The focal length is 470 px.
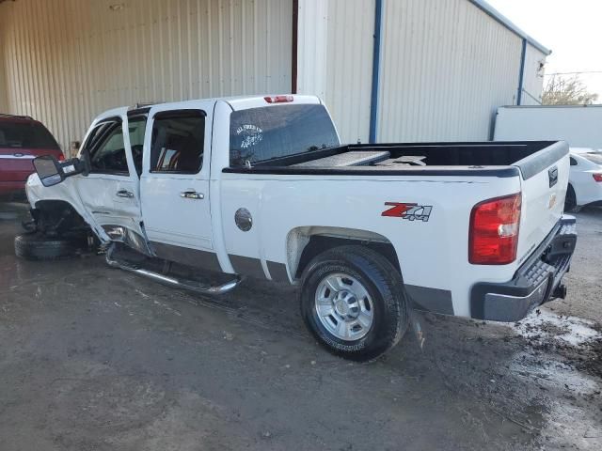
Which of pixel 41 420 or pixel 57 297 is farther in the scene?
pixel 57 297

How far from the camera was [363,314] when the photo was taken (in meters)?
3.46

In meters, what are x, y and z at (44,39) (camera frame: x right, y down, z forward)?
(-7.53, -5.46, 13.71)

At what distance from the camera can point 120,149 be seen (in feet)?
16.7

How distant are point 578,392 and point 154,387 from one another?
290 centimetres

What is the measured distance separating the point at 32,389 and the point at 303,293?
201cm

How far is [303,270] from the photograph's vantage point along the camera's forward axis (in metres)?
3.79

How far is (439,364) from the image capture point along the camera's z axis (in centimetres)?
355

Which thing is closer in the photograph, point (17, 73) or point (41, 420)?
point (41, 420)

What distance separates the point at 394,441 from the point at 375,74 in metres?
7.89

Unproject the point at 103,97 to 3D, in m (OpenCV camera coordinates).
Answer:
(-5.17, -3.37, 12.23)

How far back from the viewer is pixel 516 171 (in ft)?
8.85

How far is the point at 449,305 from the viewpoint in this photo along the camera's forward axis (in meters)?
2.96

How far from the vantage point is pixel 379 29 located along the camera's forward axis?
912 cm

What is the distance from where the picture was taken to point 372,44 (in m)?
9.16

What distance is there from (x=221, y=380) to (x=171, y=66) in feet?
27.3

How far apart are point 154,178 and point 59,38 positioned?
1136 cm

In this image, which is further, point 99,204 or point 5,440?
point 99,204

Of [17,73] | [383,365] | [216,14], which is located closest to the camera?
[383,365]

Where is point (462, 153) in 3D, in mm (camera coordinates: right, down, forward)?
(1628, -726, 4707)

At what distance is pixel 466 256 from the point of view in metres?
2.81

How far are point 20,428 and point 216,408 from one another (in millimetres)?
1160

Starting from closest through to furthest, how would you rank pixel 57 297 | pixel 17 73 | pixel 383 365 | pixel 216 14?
pixel 383 365 → pixel 57 297 → pixel 216 14 → pixel 17 73
